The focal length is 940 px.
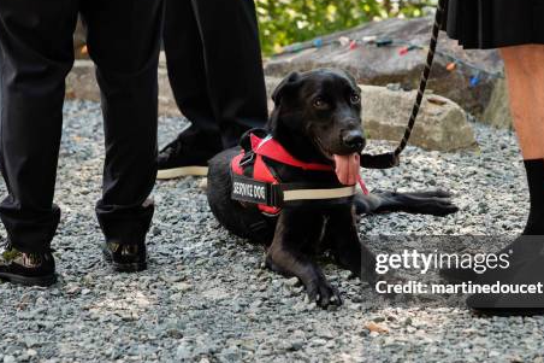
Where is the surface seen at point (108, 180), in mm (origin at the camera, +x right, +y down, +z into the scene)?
(-566, -4, 3284)

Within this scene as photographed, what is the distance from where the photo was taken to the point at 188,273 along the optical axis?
338 cm

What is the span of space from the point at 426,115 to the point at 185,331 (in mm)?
2684

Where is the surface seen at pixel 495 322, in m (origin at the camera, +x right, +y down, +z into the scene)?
(0.66, 0.41, 2.75)

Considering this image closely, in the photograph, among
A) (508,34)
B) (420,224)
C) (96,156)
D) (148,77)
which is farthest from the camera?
(96,156)

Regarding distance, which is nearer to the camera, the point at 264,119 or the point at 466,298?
the point at 466,298

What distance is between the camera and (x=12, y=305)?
3061mm

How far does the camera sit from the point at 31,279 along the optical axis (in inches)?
126

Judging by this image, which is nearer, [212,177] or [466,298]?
[466,298]

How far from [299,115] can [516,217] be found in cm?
111

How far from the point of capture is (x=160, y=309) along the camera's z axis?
3010mm

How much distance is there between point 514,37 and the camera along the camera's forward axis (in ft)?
8.51

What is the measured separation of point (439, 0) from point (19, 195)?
1.49m

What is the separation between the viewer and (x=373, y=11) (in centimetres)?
889

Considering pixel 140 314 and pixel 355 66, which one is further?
pixel 355 66

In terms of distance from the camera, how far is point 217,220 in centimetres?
396

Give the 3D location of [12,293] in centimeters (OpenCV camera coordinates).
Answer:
(-86, 37, 316)

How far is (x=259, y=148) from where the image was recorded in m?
3.44

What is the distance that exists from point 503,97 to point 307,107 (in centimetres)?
280

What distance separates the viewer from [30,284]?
3213mm

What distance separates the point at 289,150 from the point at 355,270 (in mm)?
489

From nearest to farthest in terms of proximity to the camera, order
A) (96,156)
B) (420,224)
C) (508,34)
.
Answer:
(508,34) → (420,224) → (96,156)

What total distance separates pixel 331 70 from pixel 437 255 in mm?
759
